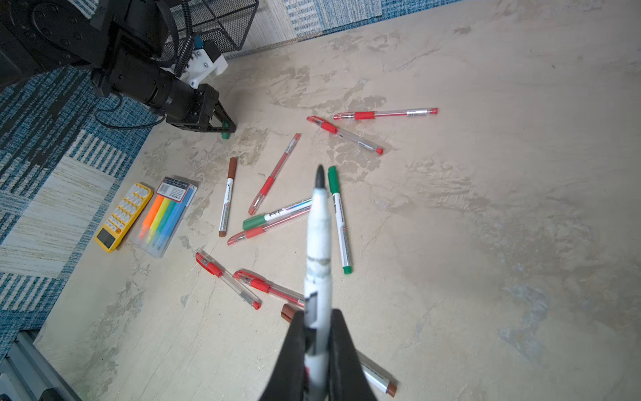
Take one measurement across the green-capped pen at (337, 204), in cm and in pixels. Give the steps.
True size ≈ 14.3 cm
Edge pixels: (331, 166), (348, 274)
Size in pixels = √((348 − 331)² + (274 − 166)²) = 109 px
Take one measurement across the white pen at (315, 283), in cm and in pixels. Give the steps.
True size ≈ 1.0 cm
Edge pixels: (304, 283), (332, 283)
Size in pixels = 332 − 304 = 28 px
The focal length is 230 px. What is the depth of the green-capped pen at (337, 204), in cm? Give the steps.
Distance = focal length × true size ÷ size in pixels = 230 × 14.3 ÷ 109 = 30.2 cm
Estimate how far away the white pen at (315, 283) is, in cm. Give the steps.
Distance = focal length × true size ÷ size in pixels = 230 × 1.0 ÷ 28 = 8.2 cm
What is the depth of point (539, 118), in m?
0.259
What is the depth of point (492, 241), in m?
0.231
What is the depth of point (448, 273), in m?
0.235
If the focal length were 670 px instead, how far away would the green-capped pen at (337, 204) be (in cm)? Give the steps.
Distance = focal length × true size ÷ size in pixels = 670 × 14.3 ÷ 109 = 87.9 cm
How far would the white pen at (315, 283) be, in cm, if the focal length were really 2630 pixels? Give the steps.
Distance = focal length × true size ÷ size in pixels = 2630 × 1.0 ÷ 28 = 93.9 cm
